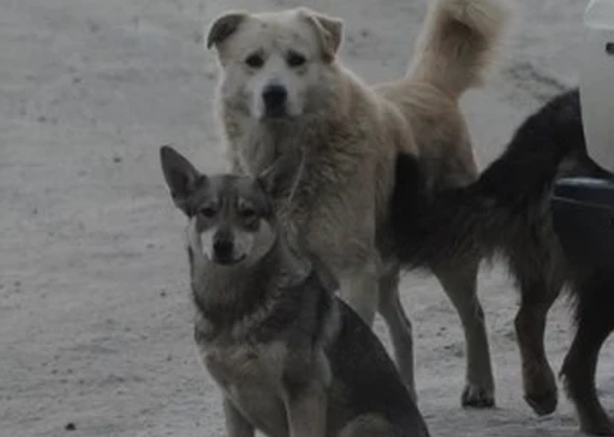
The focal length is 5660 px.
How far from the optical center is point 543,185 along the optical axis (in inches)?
760

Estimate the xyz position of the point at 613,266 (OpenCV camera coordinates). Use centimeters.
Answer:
(101, 16, 1857)

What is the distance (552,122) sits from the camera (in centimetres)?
1930

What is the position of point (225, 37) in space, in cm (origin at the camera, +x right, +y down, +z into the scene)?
(-30, -67, 2104)

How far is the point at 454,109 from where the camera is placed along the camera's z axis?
22037mm

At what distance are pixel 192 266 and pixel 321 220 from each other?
2423 millimetres

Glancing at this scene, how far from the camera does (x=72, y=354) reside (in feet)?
75.7

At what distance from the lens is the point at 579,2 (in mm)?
36211

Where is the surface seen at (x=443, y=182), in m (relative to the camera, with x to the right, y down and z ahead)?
(0.51, -0.14, 21.29)

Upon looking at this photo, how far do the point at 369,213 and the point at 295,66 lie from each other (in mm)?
649

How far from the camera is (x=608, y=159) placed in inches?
723

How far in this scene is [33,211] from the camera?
28541 mm

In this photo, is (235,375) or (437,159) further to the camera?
(437,159)

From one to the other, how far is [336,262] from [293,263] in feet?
7.65

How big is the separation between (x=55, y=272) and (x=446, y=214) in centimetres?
645

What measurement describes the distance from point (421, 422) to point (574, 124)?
174cm

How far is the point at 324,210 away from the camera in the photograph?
2029 cm

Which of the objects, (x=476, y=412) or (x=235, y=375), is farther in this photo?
(x=476, y=412)

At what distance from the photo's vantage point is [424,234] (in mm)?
20063

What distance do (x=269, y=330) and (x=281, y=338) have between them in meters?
0.05
